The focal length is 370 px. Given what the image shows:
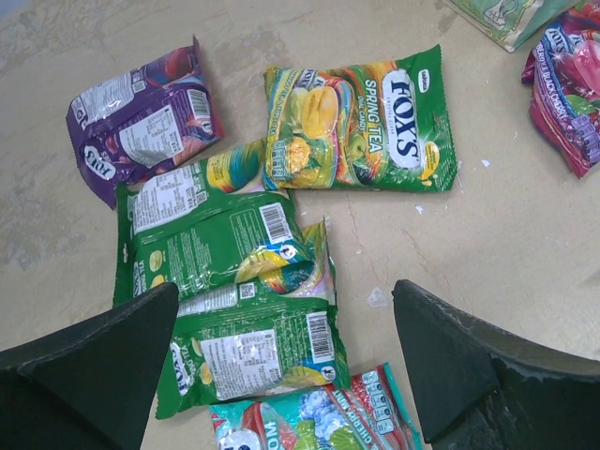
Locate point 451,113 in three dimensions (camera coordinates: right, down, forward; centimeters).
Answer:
(13.4, -10.5, 33.1)

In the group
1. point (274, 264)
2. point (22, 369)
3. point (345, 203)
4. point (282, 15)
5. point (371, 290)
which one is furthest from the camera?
point (282, 15)

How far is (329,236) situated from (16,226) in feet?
1.064

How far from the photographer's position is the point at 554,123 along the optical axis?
291 millimetres

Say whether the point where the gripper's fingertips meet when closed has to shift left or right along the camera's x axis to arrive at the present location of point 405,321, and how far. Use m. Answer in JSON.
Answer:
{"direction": "right", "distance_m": 0.045}

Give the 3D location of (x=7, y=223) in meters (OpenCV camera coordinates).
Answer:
(-0.309, -0.005, 0.375)

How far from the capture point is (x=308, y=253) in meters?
0.294

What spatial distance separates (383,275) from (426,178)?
3.48 inches

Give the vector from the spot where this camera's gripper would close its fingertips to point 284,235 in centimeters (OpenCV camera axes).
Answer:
(-0.8, -1.9, 14.0)

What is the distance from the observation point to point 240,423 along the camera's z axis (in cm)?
27.4

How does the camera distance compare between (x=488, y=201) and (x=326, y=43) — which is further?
(x=326, y=43)

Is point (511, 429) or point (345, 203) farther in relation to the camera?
point (345, 203)

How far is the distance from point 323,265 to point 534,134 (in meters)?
0.218

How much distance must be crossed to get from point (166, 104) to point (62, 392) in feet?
1.031

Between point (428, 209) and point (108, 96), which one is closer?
point (428, 209)

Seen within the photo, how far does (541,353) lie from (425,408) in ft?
0.162

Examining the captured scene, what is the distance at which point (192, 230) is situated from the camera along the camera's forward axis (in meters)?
0.300

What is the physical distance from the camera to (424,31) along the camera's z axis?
356 millimetres

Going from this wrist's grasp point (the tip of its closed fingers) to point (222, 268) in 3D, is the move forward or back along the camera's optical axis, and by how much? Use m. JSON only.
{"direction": "forward", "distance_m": 0.134}

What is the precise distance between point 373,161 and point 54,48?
40.3cm

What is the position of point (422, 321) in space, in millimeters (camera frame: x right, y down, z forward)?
(37, 29, 115)

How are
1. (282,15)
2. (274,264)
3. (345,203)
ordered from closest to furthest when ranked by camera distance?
(274,264) < (345,203) < (282,15)

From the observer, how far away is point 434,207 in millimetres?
313

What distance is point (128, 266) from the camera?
1.000 ft

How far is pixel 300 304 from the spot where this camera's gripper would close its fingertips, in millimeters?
135

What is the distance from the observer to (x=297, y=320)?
27.4 centimetres

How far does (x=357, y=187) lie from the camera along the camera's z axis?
12.32 inches
